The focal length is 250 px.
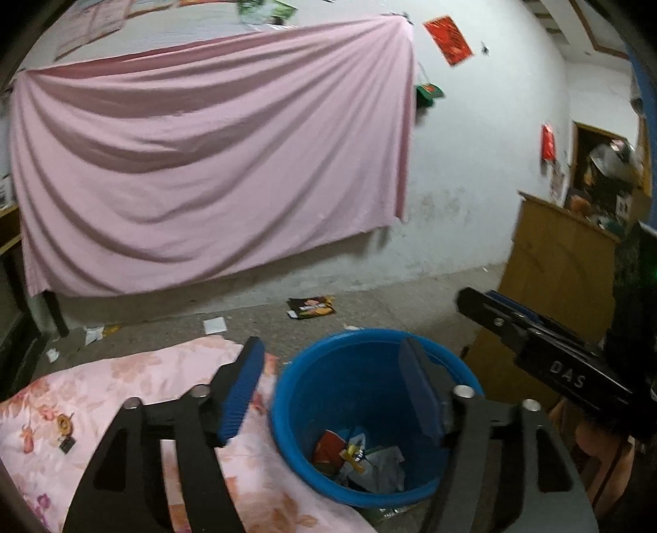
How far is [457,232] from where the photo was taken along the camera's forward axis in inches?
58.81

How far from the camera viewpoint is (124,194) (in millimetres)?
649

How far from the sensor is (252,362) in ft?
0.343

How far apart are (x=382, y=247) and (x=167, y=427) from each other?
1301 millimetres

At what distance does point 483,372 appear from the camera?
710mm

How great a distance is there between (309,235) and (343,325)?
41.8cm

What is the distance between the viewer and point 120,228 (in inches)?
26.34

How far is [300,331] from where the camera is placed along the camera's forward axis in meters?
1.042

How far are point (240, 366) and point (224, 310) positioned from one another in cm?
111.4

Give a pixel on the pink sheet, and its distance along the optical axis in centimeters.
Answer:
(205,163), 76.1 centimeters

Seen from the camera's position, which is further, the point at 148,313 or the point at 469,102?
the point at 469,102

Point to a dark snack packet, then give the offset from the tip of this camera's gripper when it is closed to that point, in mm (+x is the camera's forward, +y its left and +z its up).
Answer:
(311,306), offset (1066, 91, -108)

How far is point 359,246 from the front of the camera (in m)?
1.244

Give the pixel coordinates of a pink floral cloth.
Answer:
(103,393)

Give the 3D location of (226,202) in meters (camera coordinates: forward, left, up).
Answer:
(0.847, 0.384, 0.274)

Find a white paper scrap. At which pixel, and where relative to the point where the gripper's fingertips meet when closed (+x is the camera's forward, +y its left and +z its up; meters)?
(215,325), offset (0.879, 0.502, -0.178)

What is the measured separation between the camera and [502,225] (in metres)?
1.697

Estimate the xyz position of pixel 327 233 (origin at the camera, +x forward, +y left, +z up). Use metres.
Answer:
(1.049, 0.013, 0.180)

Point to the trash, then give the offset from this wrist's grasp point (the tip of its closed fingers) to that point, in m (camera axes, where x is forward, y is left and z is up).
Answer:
[357,454], offset (0.266, -0.053, -0.309)

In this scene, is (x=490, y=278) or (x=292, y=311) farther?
(x=490, y=278)

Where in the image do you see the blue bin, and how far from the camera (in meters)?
[370,410], 0.447 meters

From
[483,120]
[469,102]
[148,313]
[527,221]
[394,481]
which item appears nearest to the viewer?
[394,481]

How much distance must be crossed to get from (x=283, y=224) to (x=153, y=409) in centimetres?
93.2
